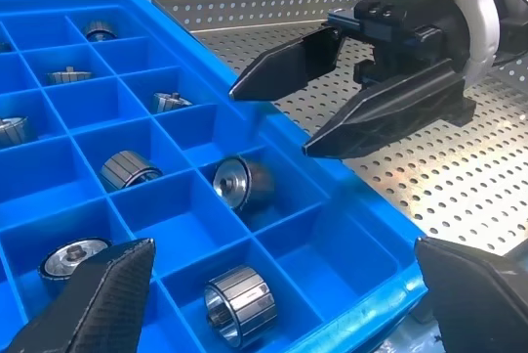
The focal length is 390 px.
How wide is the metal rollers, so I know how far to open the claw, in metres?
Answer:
0.034 m
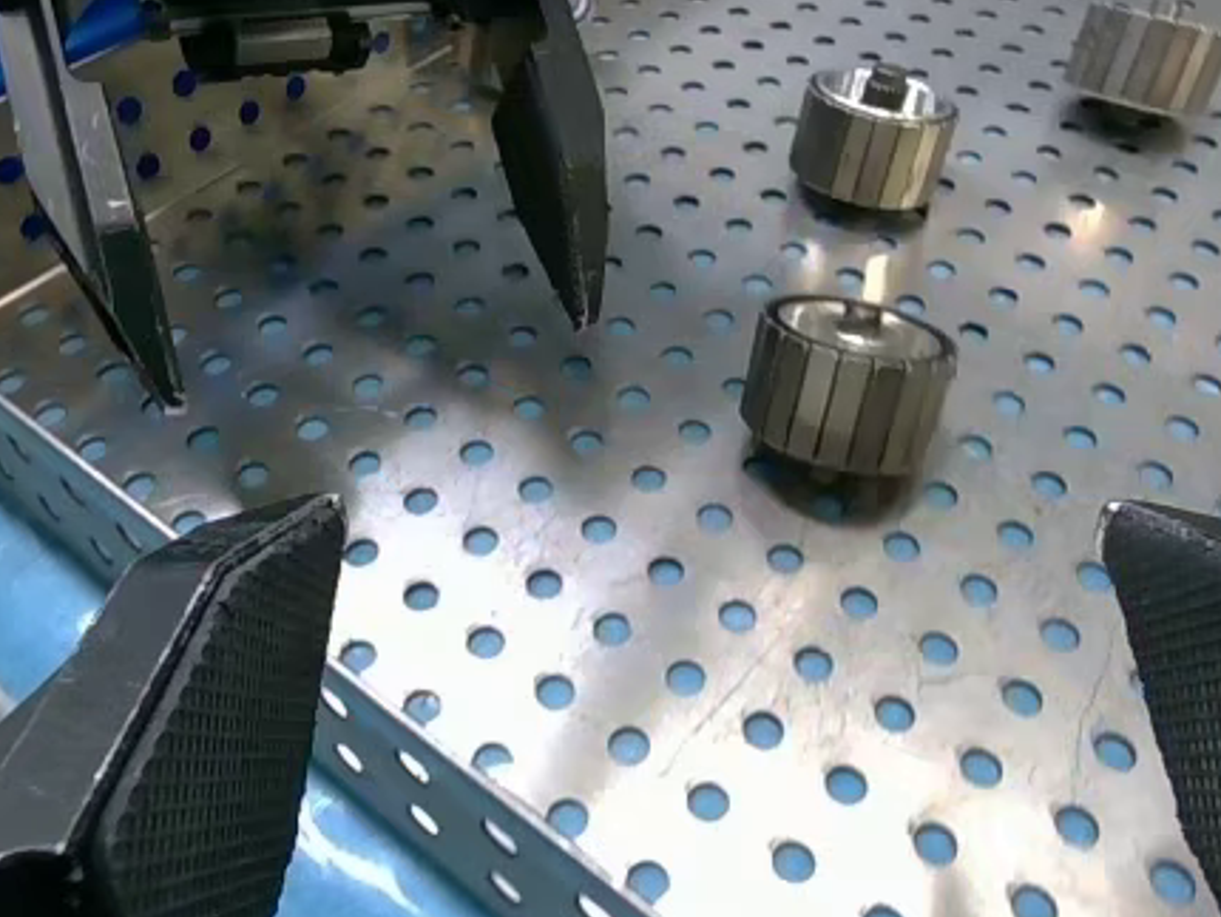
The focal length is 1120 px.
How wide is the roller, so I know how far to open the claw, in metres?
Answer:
0.035 m
